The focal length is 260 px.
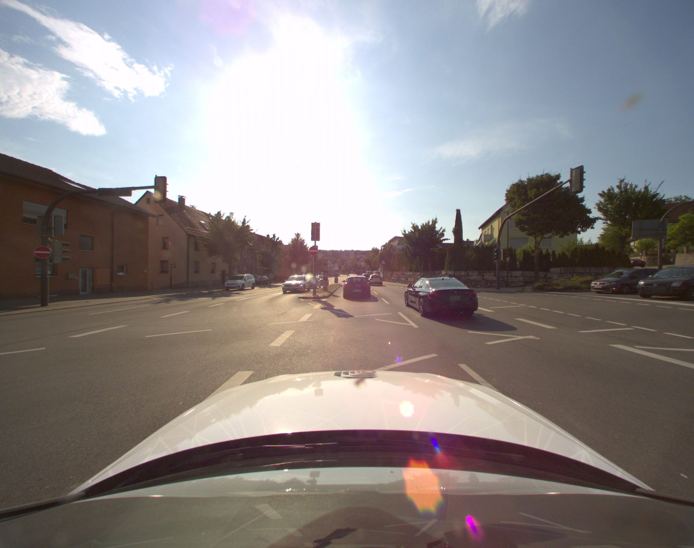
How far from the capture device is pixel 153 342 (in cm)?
597

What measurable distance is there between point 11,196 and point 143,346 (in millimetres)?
18350

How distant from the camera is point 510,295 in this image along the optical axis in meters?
15.7

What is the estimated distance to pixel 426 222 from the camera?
3059 centimetres

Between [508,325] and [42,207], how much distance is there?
2602 centimetres

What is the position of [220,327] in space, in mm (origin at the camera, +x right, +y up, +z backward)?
(-3919, -1619, -7759)

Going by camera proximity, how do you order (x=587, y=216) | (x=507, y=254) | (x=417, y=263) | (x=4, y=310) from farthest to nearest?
(x=417, y=263) → (x=507, y=254) → (x=587, y=216) → (x=4, y=310)

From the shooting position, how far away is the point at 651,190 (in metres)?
23.9

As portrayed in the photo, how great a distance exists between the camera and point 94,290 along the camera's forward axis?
63.6ft

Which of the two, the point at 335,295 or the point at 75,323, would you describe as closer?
the point at 75,323

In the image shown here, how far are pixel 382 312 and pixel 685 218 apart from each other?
7050cm

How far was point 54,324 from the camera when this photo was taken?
845cm

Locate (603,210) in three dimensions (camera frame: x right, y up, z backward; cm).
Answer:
(2566, 620, -2650)

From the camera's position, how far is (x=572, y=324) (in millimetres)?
7308

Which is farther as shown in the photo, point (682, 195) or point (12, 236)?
point (682, 195)

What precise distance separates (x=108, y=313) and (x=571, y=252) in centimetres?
3220

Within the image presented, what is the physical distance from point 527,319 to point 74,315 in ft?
55.0

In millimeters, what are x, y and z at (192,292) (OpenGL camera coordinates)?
(-14794, -1806, -24044)

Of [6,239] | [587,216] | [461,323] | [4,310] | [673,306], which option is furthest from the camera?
[587,216]

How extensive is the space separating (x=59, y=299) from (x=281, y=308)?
15495 mm

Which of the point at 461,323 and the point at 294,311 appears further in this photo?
the point at 294,311

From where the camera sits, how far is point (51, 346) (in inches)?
225

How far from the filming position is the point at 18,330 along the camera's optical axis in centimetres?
755
